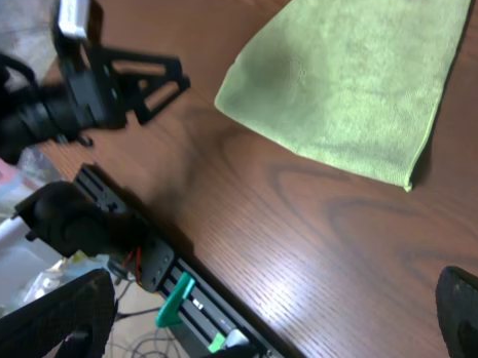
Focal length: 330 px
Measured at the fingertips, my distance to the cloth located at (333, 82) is 38.5 cm.
